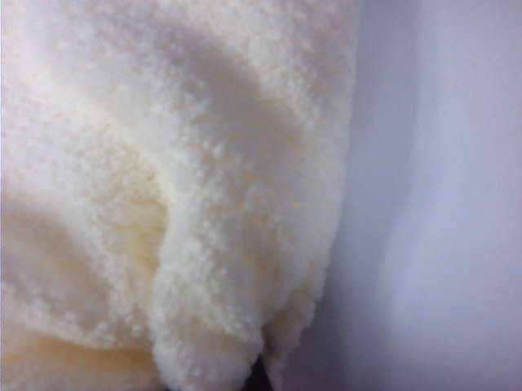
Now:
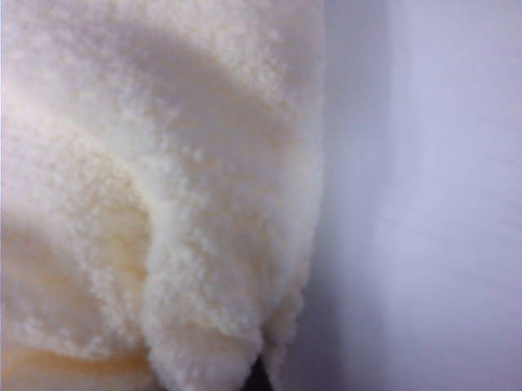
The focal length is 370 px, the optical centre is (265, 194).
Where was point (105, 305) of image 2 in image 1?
moved
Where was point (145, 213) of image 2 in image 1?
moved
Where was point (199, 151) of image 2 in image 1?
moved
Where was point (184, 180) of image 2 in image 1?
moved
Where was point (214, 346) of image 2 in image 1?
moved
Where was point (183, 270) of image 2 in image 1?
moved
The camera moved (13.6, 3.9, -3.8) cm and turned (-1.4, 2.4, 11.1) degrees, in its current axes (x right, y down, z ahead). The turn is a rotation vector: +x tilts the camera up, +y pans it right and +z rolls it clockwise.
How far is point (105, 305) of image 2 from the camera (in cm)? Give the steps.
In image 1: it moved, so can't triangulate
Depth by eye ≈ 10.0 cm
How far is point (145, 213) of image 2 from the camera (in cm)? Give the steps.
In image 1: it moved, so can't triangulate
Depth by eye ≈ 10.6 cm
